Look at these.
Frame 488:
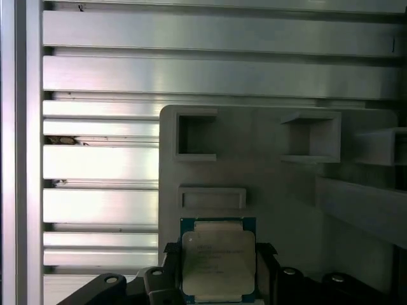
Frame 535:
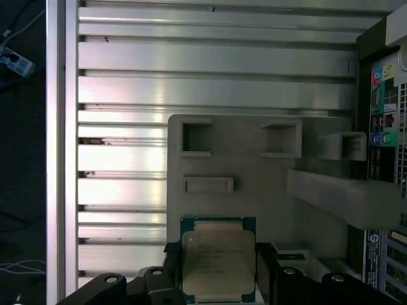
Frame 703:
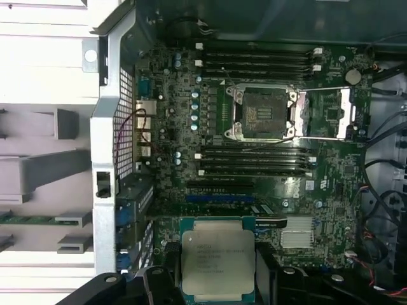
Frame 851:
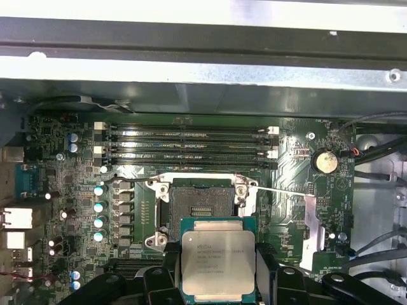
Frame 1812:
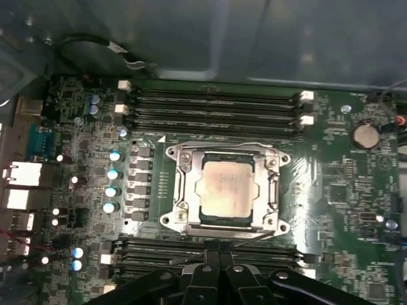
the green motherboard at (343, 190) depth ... 20.8 centimetres
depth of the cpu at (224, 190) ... 20.1 centimetres
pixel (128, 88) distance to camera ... 20.6 centimetres
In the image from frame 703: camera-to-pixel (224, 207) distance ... 30.5 centimetres
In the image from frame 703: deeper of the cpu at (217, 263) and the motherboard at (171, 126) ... the motherboard
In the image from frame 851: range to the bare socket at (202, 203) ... 23.1 centimetres
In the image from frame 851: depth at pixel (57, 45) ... 7.9 centimetres
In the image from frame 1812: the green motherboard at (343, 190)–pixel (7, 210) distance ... 26.4 centimetres
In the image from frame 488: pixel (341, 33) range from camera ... 22.9 centimetres
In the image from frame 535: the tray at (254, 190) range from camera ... 29.4 centimetres
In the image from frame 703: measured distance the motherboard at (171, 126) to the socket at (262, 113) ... 12.1 centimetres
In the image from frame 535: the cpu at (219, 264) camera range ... 14.1 centimetres
